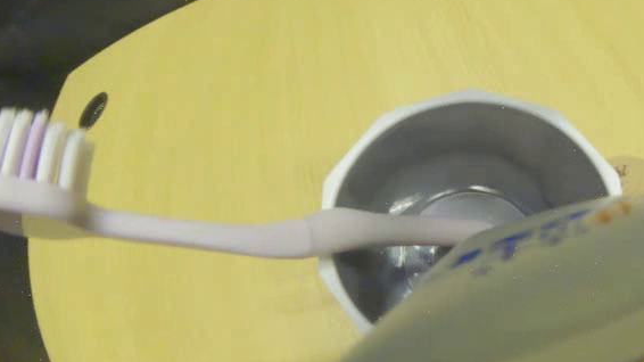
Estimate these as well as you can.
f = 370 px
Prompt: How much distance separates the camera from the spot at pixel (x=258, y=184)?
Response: 25.5 cm.

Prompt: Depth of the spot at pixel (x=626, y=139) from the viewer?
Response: About 17.1 cm.

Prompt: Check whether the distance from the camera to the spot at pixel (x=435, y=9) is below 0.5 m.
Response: Yes.

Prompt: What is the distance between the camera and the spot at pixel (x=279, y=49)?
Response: I'd say 31.1 cm.

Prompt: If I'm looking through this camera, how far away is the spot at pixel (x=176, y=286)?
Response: Its depth is about 25.6 cm.

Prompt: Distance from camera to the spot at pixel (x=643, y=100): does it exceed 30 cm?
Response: No.

